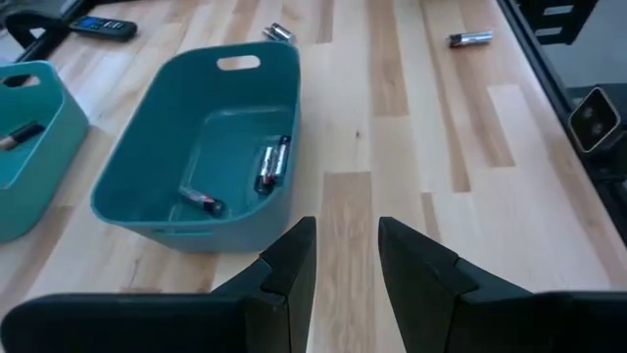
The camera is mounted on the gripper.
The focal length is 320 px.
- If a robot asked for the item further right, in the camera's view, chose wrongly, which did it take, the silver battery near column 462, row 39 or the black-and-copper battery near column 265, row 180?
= the black-and-copper battery
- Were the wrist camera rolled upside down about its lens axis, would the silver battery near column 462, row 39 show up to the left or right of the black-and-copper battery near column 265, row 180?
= left
